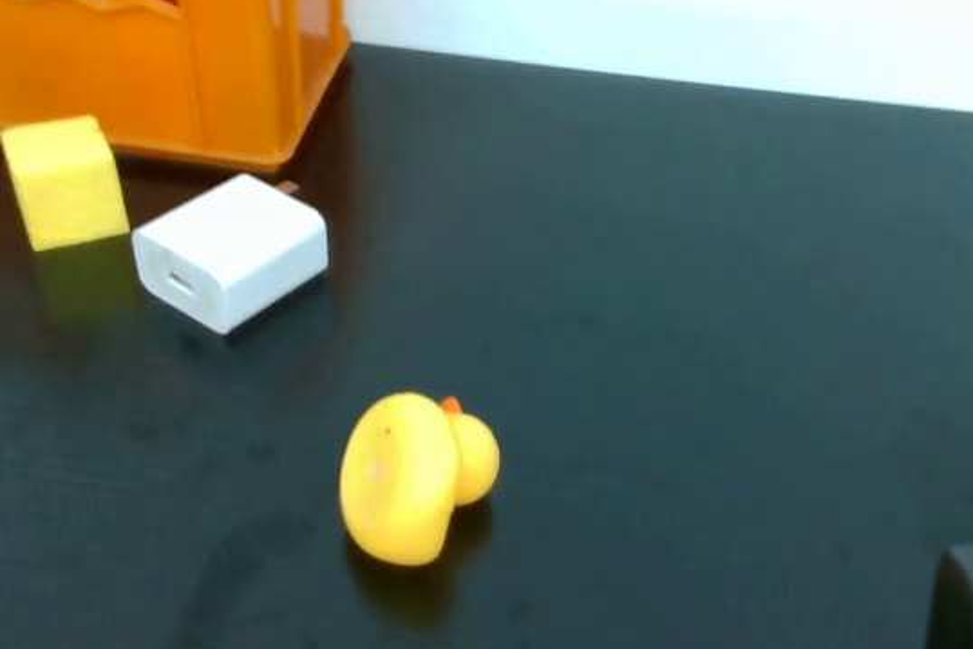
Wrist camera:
Would you say the yellow duck is wider than 3.2 inches? (Y/N)
N
